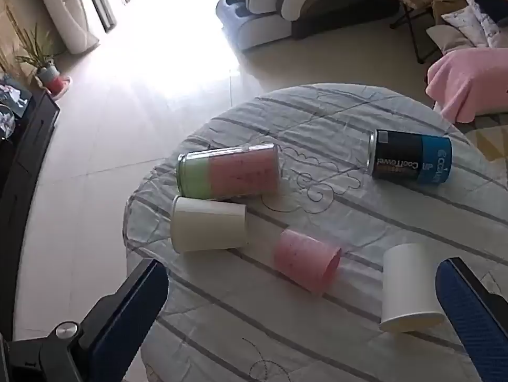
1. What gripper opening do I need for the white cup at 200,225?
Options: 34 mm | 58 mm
58 mm
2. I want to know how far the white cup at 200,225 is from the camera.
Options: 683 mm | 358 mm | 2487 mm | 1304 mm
358 mm
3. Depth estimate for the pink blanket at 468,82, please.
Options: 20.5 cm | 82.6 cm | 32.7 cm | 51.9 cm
82.6 cm
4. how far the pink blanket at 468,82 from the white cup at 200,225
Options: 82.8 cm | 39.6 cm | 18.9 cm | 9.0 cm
82.8 cm
